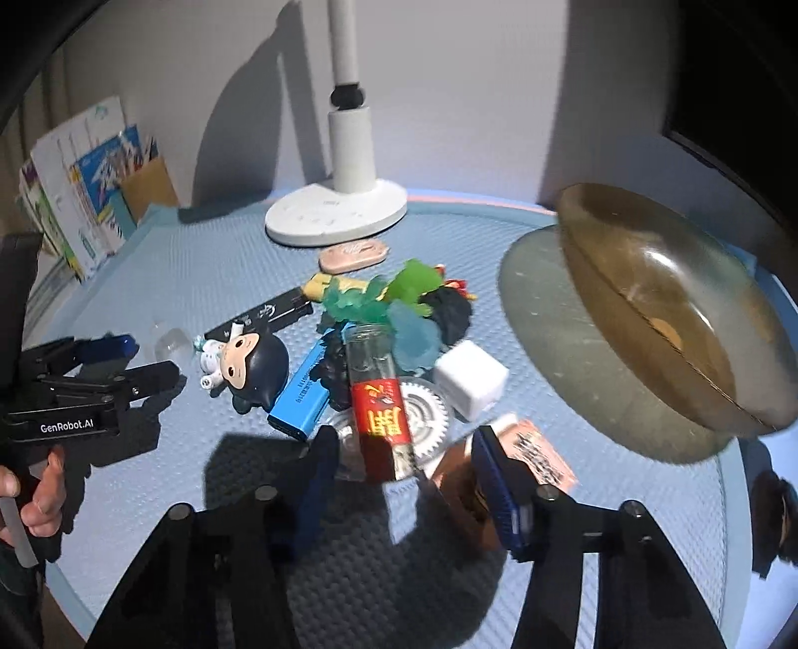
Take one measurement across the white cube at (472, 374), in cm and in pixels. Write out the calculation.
Actual size ~ 3.1 cm
Edge pixels: (448, 399), (491, 356)
Size in pixels = sqrt((491 - 448)**2 + (399 - 356)**2) = 61 px
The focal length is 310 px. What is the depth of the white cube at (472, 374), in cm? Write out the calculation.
Distance from the camera = focal length * actual size / size in pixels = 310 * 3.1 / 61 = 15.8 cm
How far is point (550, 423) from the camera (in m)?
0.16
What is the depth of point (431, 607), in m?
0.10
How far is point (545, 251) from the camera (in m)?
0.26
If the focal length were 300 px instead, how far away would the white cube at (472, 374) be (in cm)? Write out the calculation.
Distance from the camera = focal length * actual size / size in pixels = 300 * 3.1 / 61 = 15.2 cm
